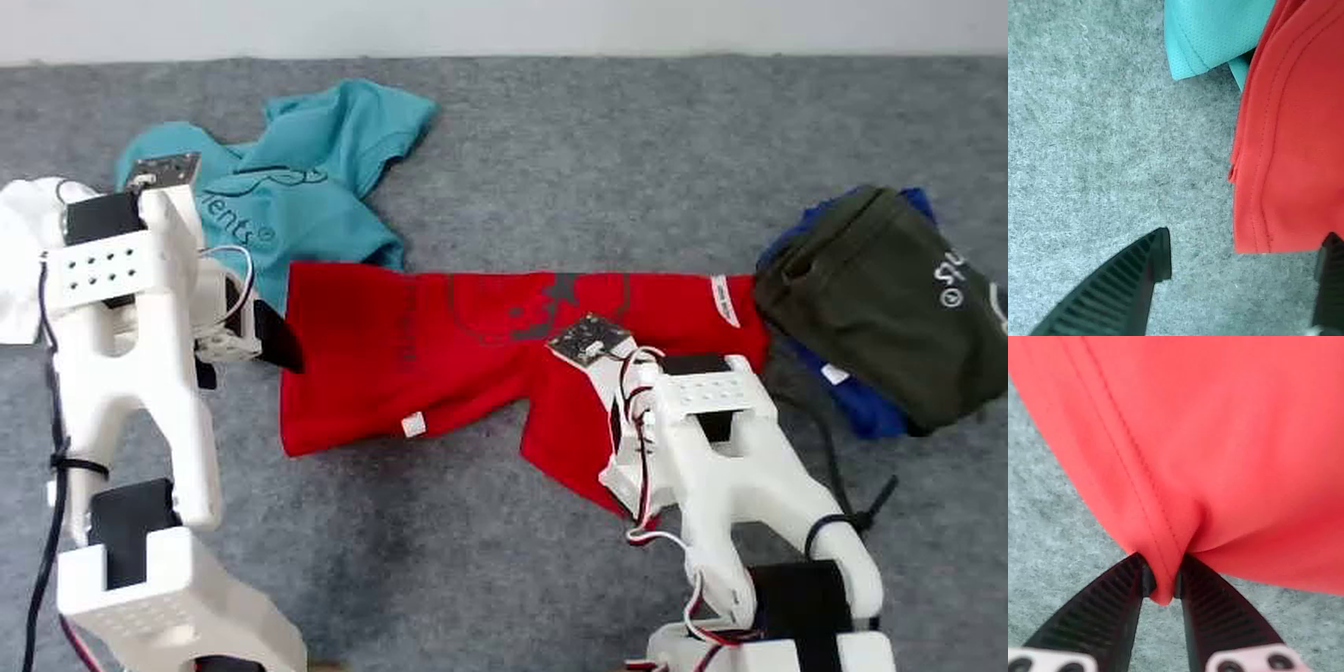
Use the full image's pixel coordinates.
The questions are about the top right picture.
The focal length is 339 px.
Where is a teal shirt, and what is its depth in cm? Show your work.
Location: (1207, 38)
Endpoints: (1165, 45), (1256, 45)
Size in pixels = 1256 - 1165 = 91 px
Physical size ≈ 3.9 cm
Distance from the camera = focal length × physical size / size in pixels = 339 × 3.9 / 91 = 14.5 cm
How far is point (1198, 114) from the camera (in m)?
0.17
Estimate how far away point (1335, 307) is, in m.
0.09
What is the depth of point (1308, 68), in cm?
14.0
